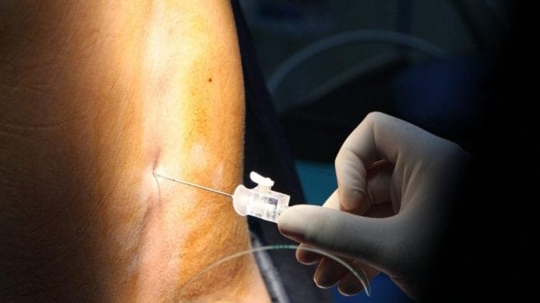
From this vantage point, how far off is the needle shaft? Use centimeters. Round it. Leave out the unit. 61
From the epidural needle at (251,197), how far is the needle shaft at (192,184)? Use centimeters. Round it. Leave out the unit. 8
